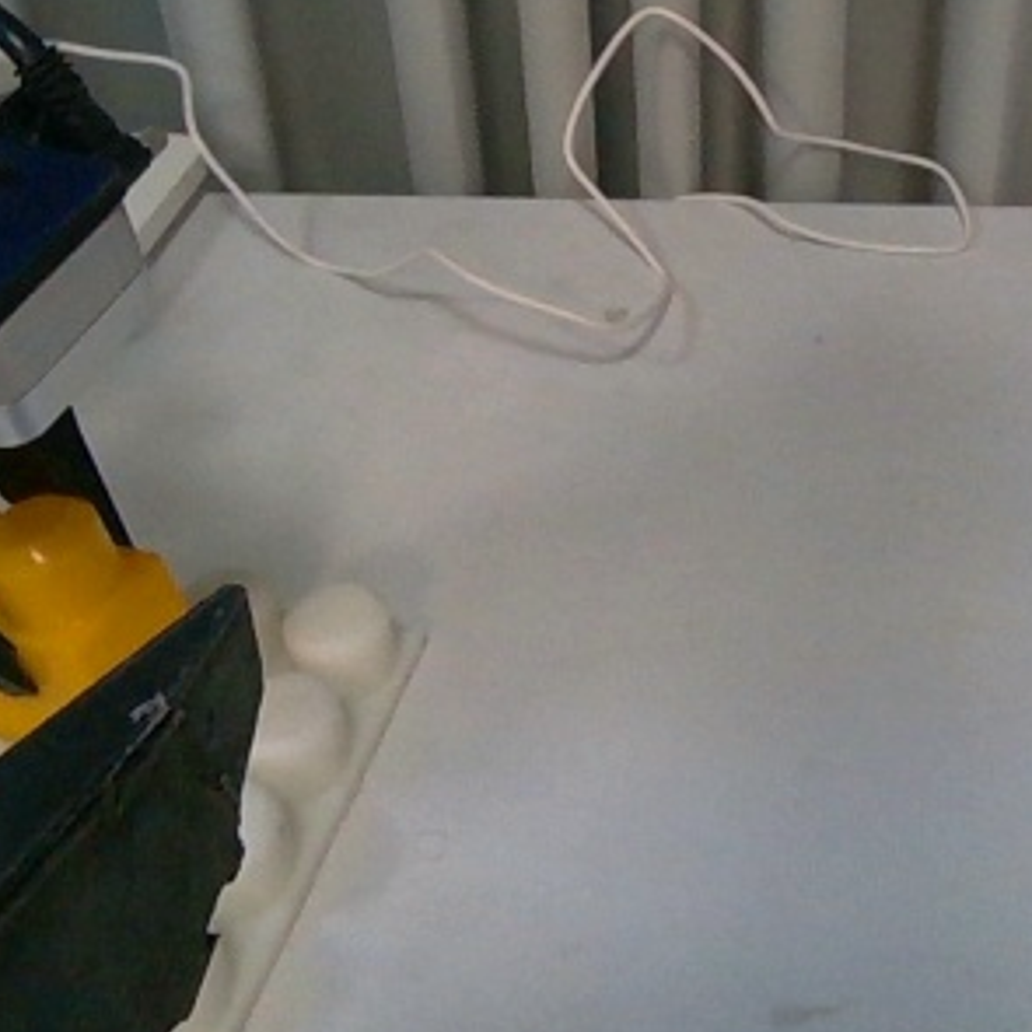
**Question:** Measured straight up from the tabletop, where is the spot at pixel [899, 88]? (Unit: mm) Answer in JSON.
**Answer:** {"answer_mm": 34}

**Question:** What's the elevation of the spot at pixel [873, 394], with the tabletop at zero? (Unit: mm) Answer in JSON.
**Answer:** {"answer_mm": 0}

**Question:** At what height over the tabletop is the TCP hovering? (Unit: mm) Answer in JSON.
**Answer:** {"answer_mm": 200}

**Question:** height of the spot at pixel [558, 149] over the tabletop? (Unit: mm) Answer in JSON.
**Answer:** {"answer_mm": 18}

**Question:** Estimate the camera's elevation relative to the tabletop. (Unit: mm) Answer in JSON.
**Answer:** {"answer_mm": 272}

